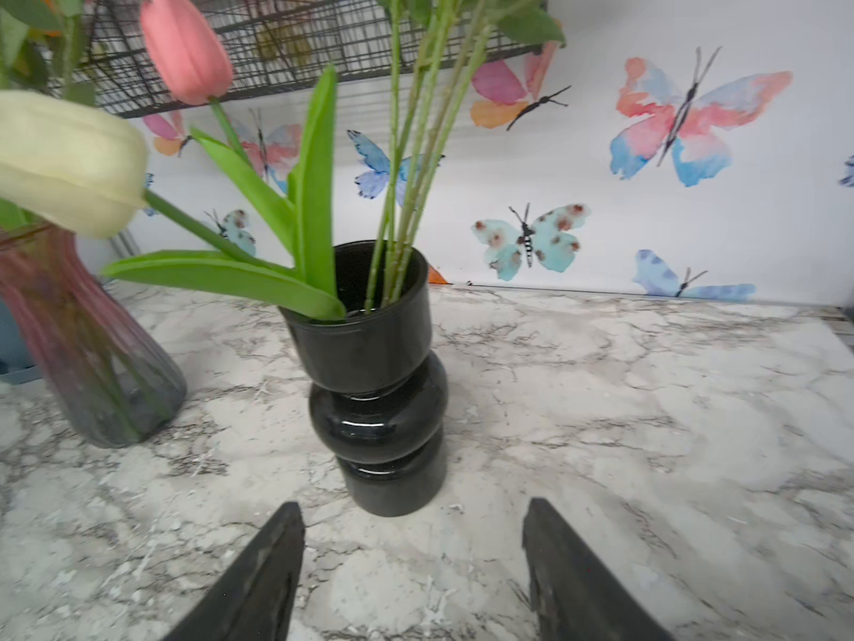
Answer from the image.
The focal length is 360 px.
Someone faces the lens and wants the flower @ (57,156). Starting from the black vase @ (381,399), which way should they reach, their right or left?
Right
Treating the image as a 2D array with row 0 at the bottom, is the black vase @ (381,399) in a lower-numbered row than the flower @ (57,156)?
Yes
If you stuck a marker halfway between the black vase @ (381,399) and the flower @ (57,156), which side of the marker would the black vase @ (381,399) be on, left or right?
Right
